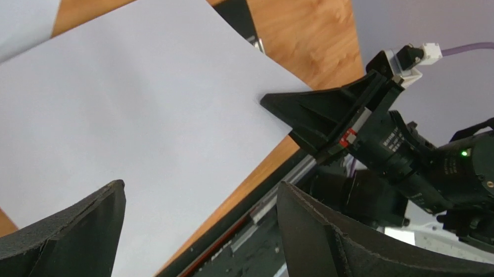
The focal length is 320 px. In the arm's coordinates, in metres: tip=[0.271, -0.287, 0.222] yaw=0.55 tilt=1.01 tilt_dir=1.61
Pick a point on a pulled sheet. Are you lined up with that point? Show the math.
Pulled sheet: pixel (104, 117)
Going straight down, the gripper lands at: (72, 160)
Error right in the image: about 0.031 m
Error up in the image: about 0.043 m
Image right, in the arm's axes = (cos(yaw), sin(yaw)) = (cos(0.55), sin(0.55)) = (0.853, 0.523)
Image up, in the arm's axes = (-sin(yaw), cos(yaw)) = (-0.523, 0.853)
Move = error right * image right + error up * image up = 0.031 * (0.853, 0.523) + 0.043 * (-0.523, 0.853) = (0.004, 0.053) m
New position = tip + move = (0.271, -0.287) + (0.004, 0.053) = (0.275, -0.234) m
Length of the move = sqrt(0.004^2 + 0.053^2) = 0.053 m
Lined up (within 0.02 m)? 0.053 >= 0.02, so no
